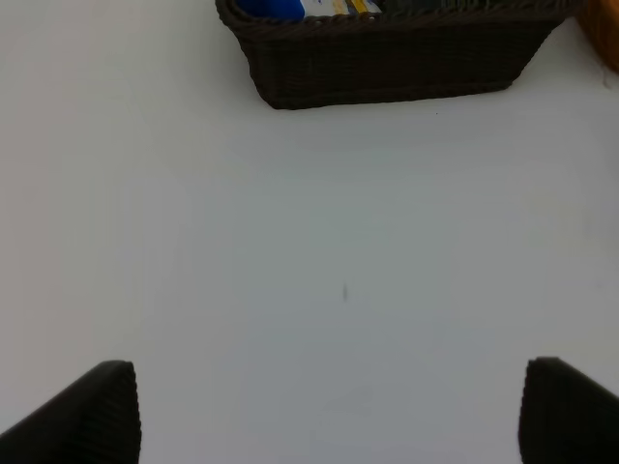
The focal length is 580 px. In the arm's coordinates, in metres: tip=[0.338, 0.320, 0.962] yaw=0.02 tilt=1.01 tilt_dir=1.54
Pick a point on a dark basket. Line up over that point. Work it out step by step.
Dark basket: at (387, 58)
Going straight down, the gripper lands: below the image
Offset right in the image ≈ 0.074 m
Offset up in the image ≈ 0.344 m
Image right, in the arm's axes = (cos(yaw), sin(yaw)) = (cos(0.02), sin(0.02)) = (1.000, 0.020)
Image up, in the arm's axes = (-sin(yaw), cos(yaw)) = (-0.020, 1.000)
Move = offset right · image right + offset up · image up = 0.074 · (1.000, 0.020) + 0.344 · (-0.020, 1.000) = (0.067, 0.345) m
New position = tip + move = (0.338, 0.320) + (0.067, 0.345) = (0.405, 0.665) m
Distance to move = √(0.067² + 0.345²) = 0.351 m
Lined up already (within 0.02 m)? 0.351 ≥ 0.02, so no
